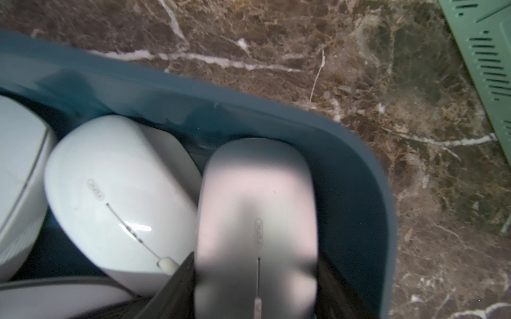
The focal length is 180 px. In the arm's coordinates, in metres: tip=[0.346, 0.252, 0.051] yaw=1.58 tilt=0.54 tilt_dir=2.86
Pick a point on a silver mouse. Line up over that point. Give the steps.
Silver mouse: at (256, 253)
Spot straight below the gripper: (254, 262)
Gap right in the picture: about -0.002 m
Gap up in the picture: about 0.010 m
Picture right, in the arm's axes = (cos(yaw), sin(yaw)) = (cos(1.58), sin(1.58)) = (-0.009, 1.000)
Picture up, in the arm's axes = (-sin(yaw), cos(yaw)) = (-1.000, -0.009)
Move = gap right * picture right + gap up * picture up = -0.002 * (-0.009, 1.000) + 0.010 * (-1.000, -0.009) = (-0.010, -0.002) m
New position = tip + move = (0.346, 0.252) + (-0.010, -0.002) = (0.336, 0.250) m
Length of the move = sqrt((-0.010)^2 + (-0.002)^2) = 0.010 m
Lined up before moving (within 0.02 m)? 0.010 < 0.02, so yes
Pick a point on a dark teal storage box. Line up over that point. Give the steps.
Dark teal storage box: at (87, 87)
Spot straight below the gripper: (254, 262)
Gap right in the picture: about -0.069 m
Gap up in the picture: about 0.075 m
Picture right, in the arm's axes = (cos(yaw), sin(yaw)) = (cos(1.58), sin(1.58)) = (-0.009, 1.000)
Picture up, in the arm's axes = (-sin(yaw), cos(yaw)) = (-1.000, -0.009)
Move = gap right * picture right + gap up * picture up = -0.069 * (-0.009, 1.000) + 0.075 * (-1.000, -0.009) = (-0.074, -0.070) m
New position = tip + move = (0.346, 0.252) + (-0.074, -0.070) = (0.272, 0.182) m
Length of the move = sqrt((-0.074)^2 + (-0.070)^2) = 0.102 m
Lined up before moving (within 0.02 m)? 0.102 >= 0.02, so no
